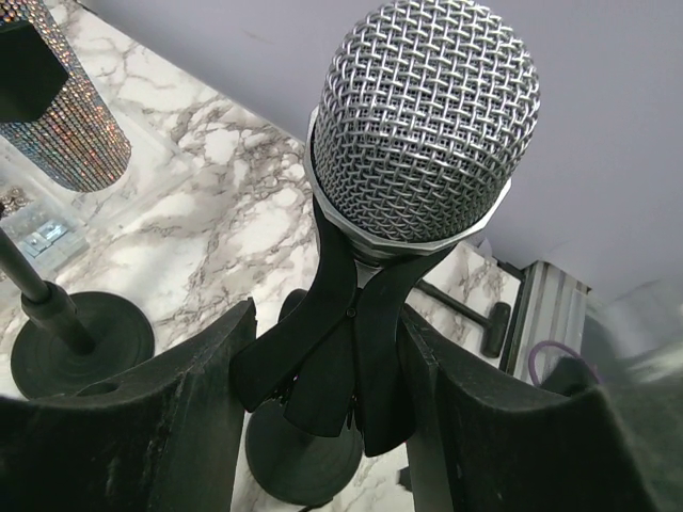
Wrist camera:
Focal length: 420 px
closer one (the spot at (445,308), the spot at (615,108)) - The spot at (615,108)
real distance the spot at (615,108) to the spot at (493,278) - 25 centimetres
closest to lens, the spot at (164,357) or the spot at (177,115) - The spot at (164,357)
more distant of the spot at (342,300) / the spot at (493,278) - The spot at (493,278)
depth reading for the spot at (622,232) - 51 centimetres
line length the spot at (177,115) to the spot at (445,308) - 41 centimetres
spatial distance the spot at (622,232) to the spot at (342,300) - 53 centimetres
